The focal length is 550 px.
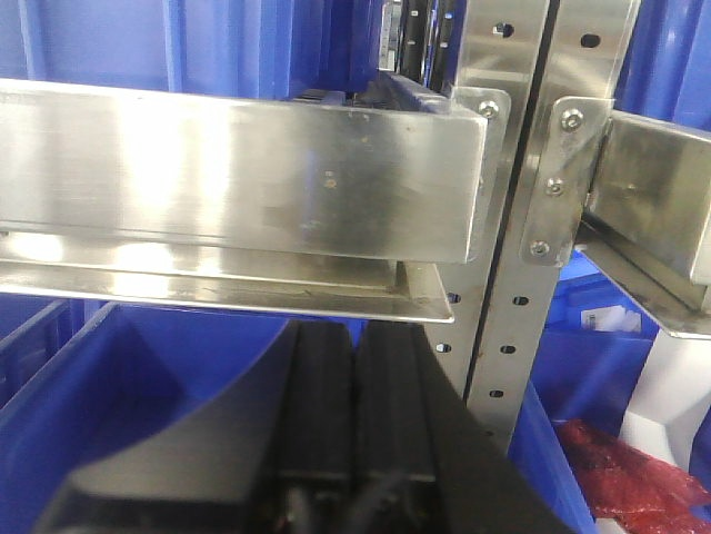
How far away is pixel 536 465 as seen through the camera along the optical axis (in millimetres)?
628

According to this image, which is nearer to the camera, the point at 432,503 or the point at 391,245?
the point at 432,503

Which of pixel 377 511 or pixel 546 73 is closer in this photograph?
pixel 377 511

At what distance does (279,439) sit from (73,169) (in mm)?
208

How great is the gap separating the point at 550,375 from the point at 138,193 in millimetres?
799

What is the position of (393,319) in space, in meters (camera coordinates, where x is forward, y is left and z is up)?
(0.260, -0.024, -0.036)

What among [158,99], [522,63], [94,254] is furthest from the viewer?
[522,63]

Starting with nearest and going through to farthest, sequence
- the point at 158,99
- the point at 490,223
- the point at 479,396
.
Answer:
the point at 158,99
the point at 490,223
the point at 479,396

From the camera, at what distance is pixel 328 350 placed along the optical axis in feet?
0.340

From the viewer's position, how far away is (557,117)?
0.360 metres

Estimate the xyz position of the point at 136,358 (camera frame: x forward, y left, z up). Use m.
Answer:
(0.899, 0.336, -0.188)

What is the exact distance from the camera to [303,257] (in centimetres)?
26.9

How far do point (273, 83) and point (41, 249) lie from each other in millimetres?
136

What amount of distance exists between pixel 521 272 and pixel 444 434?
36.0cm

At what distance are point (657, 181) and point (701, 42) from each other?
0.211m

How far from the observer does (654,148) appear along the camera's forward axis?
317 mm

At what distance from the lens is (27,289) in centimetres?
25.9

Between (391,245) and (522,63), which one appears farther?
(522,63)

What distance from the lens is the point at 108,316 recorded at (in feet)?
2.803

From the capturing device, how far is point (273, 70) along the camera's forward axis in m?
0.258

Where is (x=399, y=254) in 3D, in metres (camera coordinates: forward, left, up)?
(0.256, -0.027, -0.005)

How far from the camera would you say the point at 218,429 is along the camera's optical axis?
0.076 meters

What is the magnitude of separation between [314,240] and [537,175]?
0.198 m
